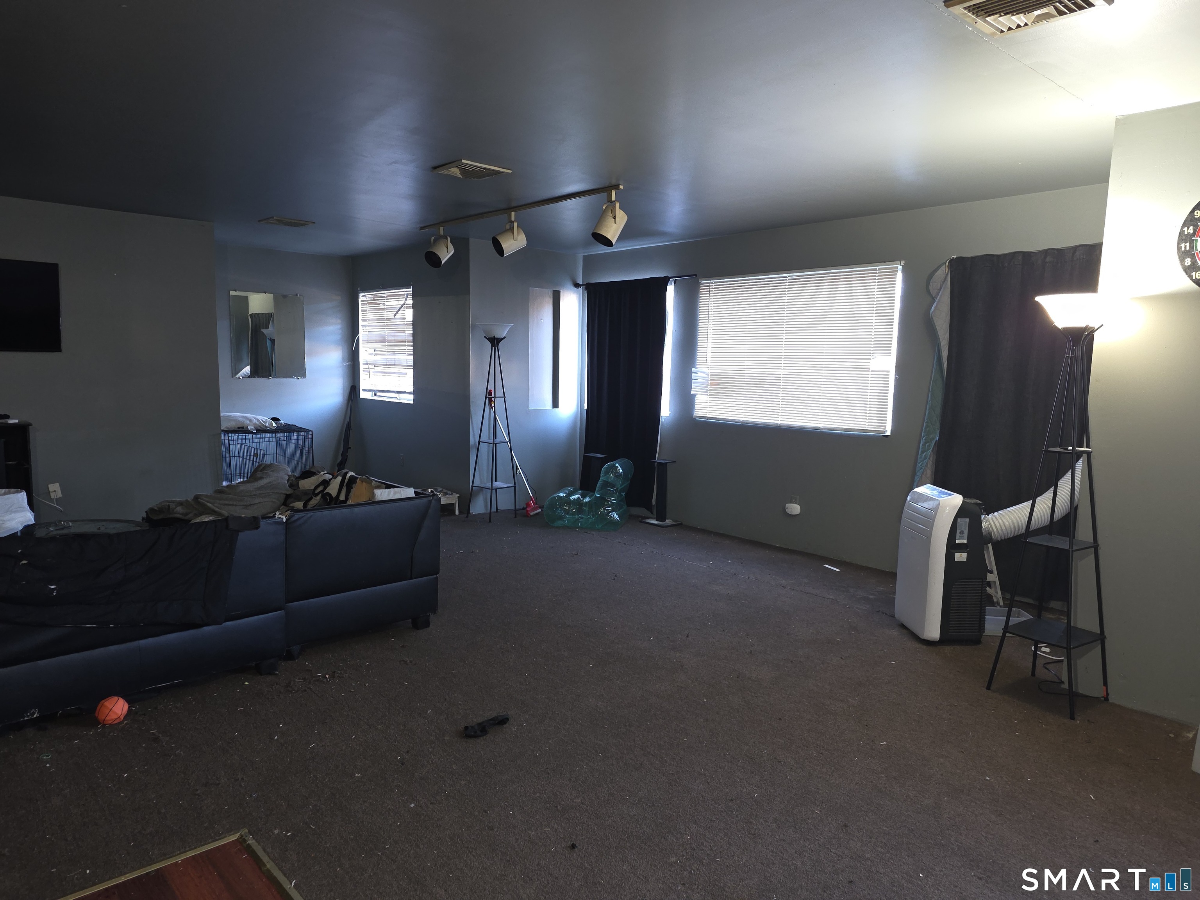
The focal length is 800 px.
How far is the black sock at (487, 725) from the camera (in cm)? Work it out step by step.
Edges: (463, 734), (509, 718)
Real size ≈ 18.6 cm
Size in pixels = sqrt((509 - 463)^2 + (734 - 718)^2) = 49 px
Distance = focal length * real size / size in pixels = 800 * 18.6 / 49 = 303.7 cm
